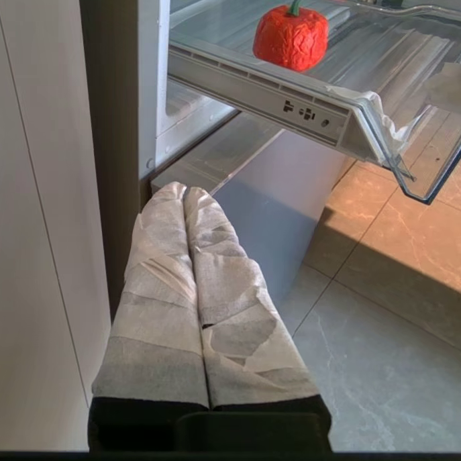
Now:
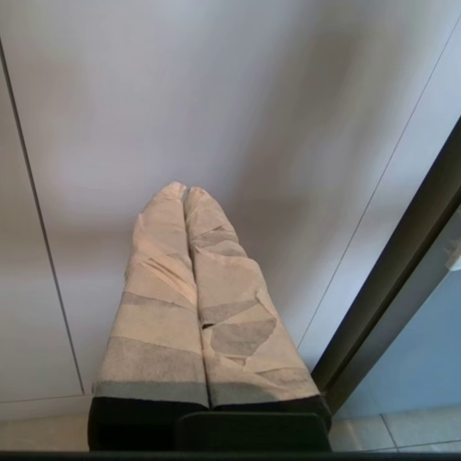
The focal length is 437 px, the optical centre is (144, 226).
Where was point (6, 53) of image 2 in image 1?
out of view
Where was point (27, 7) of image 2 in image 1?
out of view
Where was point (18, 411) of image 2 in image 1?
out of view
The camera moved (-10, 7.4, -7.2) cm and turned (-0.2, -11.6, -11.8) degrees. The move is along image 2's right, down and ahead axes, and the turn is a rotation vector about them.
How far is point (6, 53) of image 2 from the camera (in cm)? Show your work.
In image 1: out of view, so can't triangulate
Depth ~ 39.6 cm
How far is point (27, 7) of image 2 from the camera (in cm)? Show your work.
In image 1: out of view, so can't triangulate
Depth ~ 37.1 cm
